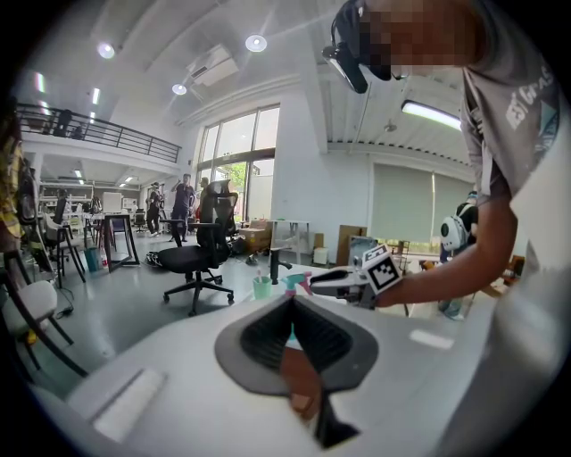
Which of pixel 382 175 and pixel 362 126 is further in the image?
pixel 382 175

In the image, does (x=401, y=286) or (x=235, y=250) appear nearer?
(x=401, y=286)

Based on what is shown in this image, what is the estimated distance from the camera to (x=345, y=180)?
289.5 centimetres

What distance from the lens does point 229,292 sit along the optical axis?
3.858 feet

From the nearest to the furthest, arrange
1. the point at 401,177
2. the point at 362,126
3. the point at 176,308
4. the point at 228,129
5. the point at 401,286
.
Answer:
the point at 401,286
the point at 176,308
the point at 362,126
the point at 401,177
the point at 228,129

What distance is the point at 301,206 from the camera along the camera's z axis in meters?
3.20

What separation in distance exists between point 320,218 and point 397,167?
2.33 m

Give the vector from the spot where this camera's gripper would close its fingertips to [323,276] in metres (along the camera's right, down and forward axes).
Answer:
(0.079, 0.068, 0.215)

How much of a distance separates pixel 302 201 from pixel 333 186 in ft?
2.65

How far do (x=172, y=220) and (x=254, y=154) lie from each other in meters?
3.41

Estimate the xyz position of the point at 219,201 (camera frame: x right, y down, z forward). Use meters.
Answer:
(-0.719, -0.279, 1.284)

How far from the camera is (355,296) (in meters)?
0.26

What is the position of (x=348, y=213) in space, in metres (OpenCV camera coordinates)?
(1.369, -0.335, 2.945)

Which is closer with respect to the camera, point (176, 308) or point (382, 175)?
point (176, 308)

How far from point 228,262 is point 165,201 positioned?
16.314 feet

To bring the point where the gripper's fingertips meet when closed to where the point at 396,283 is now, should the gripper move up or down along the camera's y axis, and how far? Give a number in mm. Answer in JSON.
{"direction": "down", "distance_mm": 63}

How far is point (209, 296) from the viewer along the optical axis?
1174 millimetres

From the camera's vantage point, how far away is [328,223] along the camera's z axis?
120.81 inches

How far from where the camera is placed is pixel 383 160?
2637mm

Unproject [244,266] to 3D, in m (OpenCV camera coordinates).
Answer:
(-0.721, 0.615, 2.067)

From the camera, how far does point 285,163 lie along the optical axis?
10.511ft

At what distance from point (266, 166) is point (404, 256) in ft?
14.45

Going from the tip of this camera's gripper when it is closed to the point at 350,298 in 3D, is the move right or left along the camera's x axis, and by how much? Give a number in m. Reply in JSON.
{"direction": "right", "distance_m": 0.131}

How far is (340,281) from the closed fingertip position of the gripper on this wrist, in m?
0.20

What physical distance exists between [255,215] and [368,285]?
384.9 centimetres

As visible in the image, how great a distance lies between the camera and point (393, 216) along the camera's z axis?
2735mm

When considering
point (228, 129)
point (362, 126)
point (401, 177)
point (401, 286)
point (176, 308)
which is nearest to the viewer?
point (401, 286)
